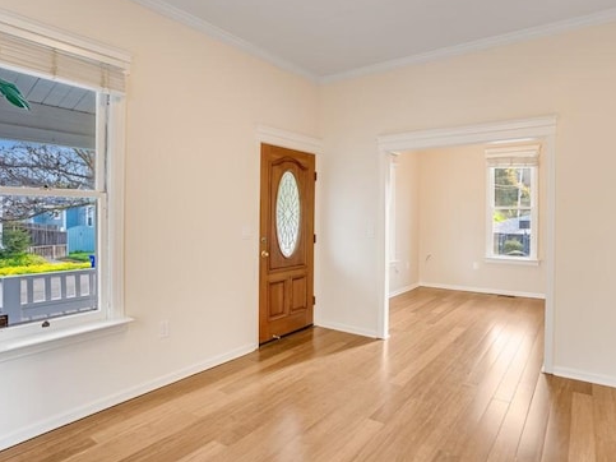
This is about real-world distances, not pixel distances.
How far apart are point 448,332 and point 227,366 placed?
2.49m

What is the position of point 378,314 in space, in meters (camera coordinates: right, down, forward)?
(0.79, 0.92, 4.29)

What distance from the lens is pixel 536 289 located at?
6.09 metres

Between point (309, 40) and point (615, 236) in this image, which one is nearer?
point (615, 236)

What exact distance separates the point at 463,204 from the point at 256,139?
437 cm

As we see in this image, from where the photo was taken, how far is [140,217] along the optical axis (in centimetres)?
294

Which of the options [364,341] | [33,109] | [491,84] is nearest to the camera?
[33,109]

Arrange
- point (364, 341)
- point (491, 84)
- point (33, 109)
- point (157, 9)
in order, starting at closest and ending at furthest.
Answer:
point (33, 109)
point (157, 9)
point (491, 84)
point (364, 341)

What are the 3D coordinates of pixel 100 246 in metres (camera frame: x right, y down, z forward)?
(-1.46, 0.11, 2.79)

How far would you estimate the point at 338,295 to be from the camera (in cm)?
461

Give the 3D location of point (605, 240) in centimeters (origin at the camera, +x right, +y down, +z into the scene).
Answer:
(239, 8, 301)

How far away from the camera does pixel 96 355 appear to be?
273cm

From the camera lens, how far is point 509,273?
631 cm

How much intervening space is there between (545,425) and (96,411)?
2.95m

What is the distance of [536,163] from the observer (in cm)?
604

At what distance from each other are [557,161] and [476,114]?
0.85 metres

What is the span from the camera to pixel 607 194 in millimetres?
2978

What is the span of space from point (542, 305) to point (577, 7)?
13.6 ft

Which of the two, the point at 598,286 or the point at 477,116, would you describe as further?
the point at 477,116

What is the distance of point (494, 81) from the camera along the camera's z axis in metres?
3.49

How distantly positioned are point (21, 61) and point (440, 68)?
3.44 metres

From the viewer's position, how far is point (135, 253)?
2920 millimetres

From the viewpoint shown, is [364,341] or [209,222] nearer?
[209,222]
